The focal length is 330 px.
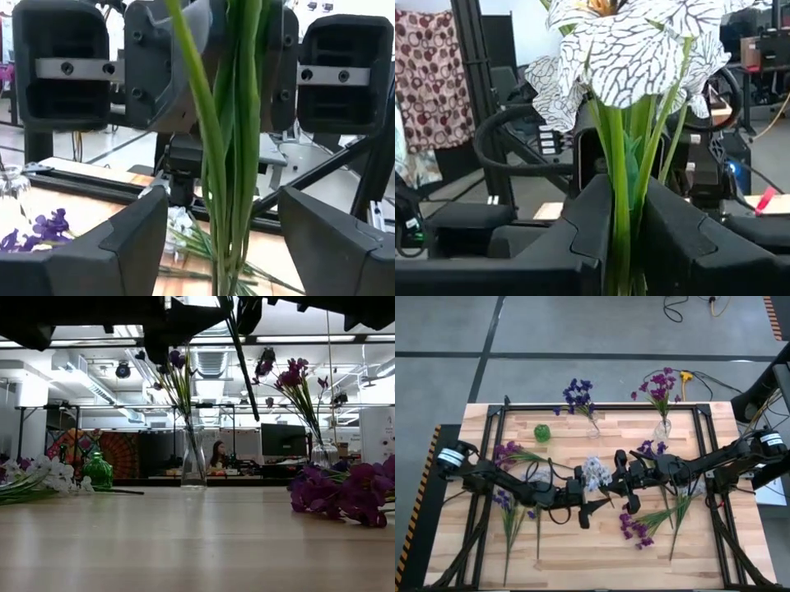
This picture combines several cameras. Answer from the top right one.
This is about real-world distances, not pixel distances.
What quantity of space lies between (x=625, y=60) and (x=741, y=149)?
84.96 inches

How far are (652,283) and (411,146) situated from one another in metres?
3.350

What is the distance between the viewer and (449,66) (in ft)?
11.033

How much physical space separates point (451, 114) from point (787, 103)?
3.953m

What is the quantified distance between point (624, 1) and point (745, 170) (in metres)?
2.132

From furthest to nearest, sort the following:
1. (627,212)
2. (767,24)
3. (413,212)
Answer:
1. (767,24)
2. (413,212)
3. (627,212)

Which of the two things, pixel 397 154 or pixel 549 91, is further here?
pixel 397 154

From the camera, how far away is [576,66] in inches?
3.31

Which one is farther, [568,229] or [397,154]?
[397,154]

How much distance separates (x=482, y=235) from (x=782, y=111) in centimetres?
478.2

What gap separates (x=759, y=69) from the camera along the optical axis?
3515 millimetres

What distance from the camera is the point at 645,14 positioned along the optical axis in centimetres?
8.3

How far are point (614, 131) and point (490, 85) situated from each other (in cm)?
51.0

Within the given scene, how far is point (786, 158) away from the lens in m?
3.050

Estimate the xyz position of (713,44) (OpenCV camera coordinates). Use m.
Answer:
(0.033, -0.028, 0.090)

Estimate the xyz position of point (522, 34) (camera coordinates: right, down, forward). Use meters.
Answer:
(-0.767, -1.243, 3.608)

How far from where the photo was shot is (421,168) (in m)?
3.122

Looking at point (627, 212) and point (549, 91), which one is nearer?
point (627, 212)

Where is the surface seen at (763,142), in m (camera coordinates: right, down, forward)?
(1.858, -0.064, 3.586)

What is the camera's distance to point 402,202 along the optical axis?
2.175ft

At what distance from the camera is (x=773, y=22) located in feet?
13.302

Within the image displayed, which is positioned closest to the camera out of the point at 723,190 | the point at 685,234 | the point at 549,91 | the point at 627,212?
the point at 685,234

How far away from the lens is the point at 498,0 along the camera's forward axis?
3.546 metres
